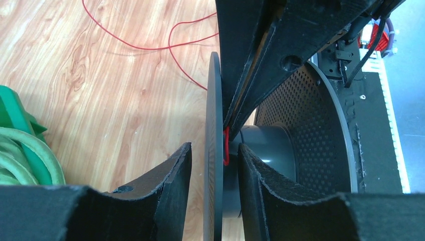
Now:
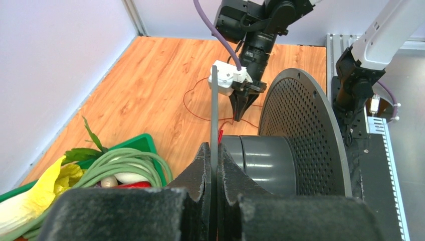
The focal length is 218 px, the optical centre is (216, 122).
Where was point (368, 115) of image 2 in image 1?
[359, 47]
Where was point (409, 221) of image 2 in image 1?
[412, 183]
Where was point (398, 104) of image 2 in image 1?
[396, 31]
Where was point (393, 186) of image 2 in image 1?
[394, 141]
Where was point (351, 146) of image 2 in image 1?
[344, 90]
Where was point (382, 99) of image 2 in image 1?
[376, 25]
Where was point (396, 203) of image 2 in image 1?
[397, 164]
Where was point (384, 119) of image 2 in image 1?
[378, 52]
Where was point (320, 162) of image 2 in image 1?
moved
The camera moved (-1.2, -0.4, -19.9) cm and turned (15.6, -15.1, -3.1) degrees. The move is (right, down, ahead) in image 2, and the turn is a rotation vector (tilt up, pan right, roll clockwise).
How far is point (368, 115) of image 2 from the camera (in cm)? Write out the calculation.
Match in image 1: (359, 47)
Lens distortion: small
Corrected for the turn = (359, 47) rotated by (-15.6, 15.1, 3.1) degrees = (452, 110)
Disparity in x = 452 − 368 = 84 px
Pixels from centre = 452 − 216 = 236 px
Depth = (focal length × move right − pixels from centre × move ahead) ÷ disparity = (218 × (-1.2) − 236 × (-19.9)) ÷ 84 = (-261.6 − (-4696.4)) ÷ 84 = 4434.8 ÷ 84 = 52.8 cm
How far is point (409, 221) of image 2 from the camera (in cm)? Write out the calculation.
Match in image 1: (412, 183)
Lens distortion: small
Corrected for the turn = (412, 183) rotated by (-15.6, 15.1, 3.1) degrees = (601, 318)
Disparity in x = 601 − 409 = 192 px
Pixels from centre = 601 − 216 = 385 px
Depth = (focal length × move right − pixels from centre × move ahead) ÷ disparity = (218 × (-1.2) − 385 × (-19.9)) ÷ 192 = (-261.6 − (-7661.5)) ÷ 192 = 7399.9 ÷ 192 = 38.5 cm
